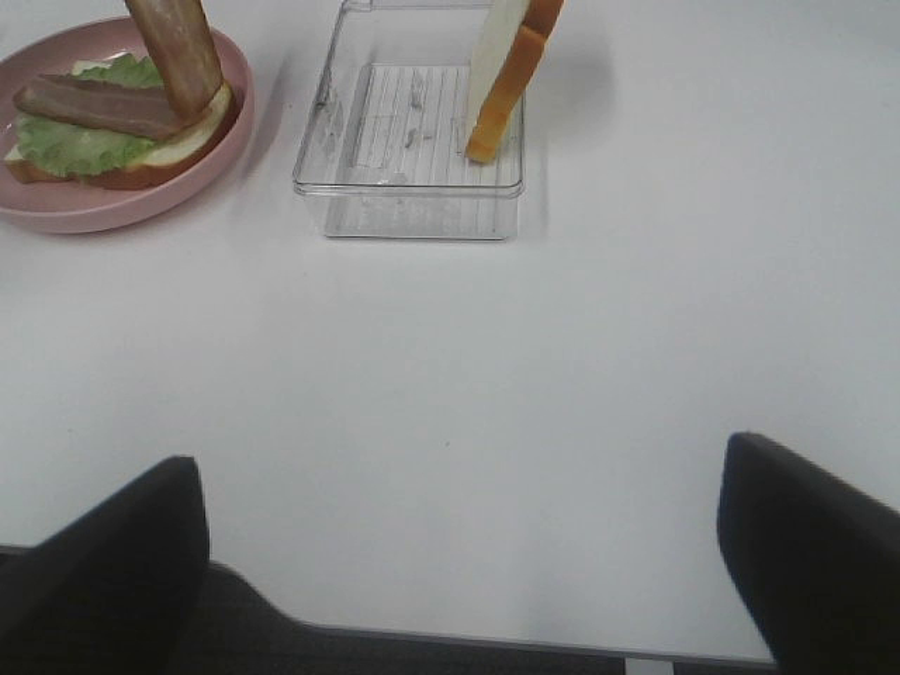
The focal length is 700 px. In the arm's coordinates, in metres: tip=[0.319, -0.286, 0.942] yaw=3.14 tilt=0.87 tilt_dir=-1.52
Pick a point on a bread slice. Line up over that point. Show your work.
Bread slice: pixel (508, 52)
Spot straight below the gripper: (466, 619)
Error right in the picture ~ 0.029 m
Error up in the picture ~ 0.283 m
Picture right, in the arm's axes = (cos(yaw), sin(yaw)) = (cos(3.14), sin(3.14)) = (-1.000, 0.002)
Picture up, in the arm's axes = (-sin(yaw), cos(yaw)) = (-0.002, -1.000)
Move = error right * picture right + error up * picture up = 0.029 * (-1.000, 0.002) + 0.283 * (-0.002, -1.000) = (-0.030, -0.283) m
Goal = tip + move = (0.319, -0.286) + (-0.030, -0.283) = (0.289, -0.569) m
Length of the move = sqrt((-0.030)**2 + (-0.283)**2) = 0.285 m
Lined up to begin with (within 0.02 m)? 0.285 >= 0.02, so no
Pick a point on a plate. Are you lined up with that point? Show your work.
Plate: pixel (45, 207)
Spot straight below the gripper: (466, 619)
Error right in the picture ~ -0.262 m
Error up in the picture ~ 0.247 m
Picture right, in the arm's axes = (cos(yaw), sin(yaw)) = (cos(3.14), sin(3.14)) = (-1.000, 0.002)
Picture up, in the arm's axes = (-sin(yaw), cos(yaw)) = (-0.002, -1.000)
Move = error right * picture right + error up * picture up = -0.262 * (-1.000, 0.002) + 0.247 * (-0.002, -1.000) = (0.262, -0.248) m
Goal = tip + move = (0.319, -0.286) + (0.262, -0.248) = (0.581, -0.534) m
Length of the move = sqrt(0.262**2 + (-0.248)**2) = 0.361 m
Lined up (within 0.02 m)? 0.361 >= 0.02, so no
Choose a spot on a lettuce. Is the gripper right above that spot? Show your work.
Lettuce: pixel (61, 148)
Spot straight below the gripper: (466, 619)
Error right in the picture ~ -0.249 m
Error up in the picture ~ 0.277 m
Picture right, in the arm's axes = (cos(yaw), sin(yaw)) = (cos(3.14), sin(3.14)) = (-1.000, 0.002)
Picture up, in the arm's axes = (-sin(yaw), cos(yaw)) = (-0.002, -1.000)
Move = error right * picture right + error up * picture up = -0.249 * (-1.000, 0.002) + 0.277 * (-0.002, -1.000) = (0.248, -0.277) m
Goal = tip + move = (0.319, -0.286) + (0.248, -0.277) = (0.567, -0.563) m
Length of the move = sqrt(0.248**2 + (-0.277)**2) = 0.372 m
Lined up (within 0.02 m)? 0.372 >= 0.02, so no
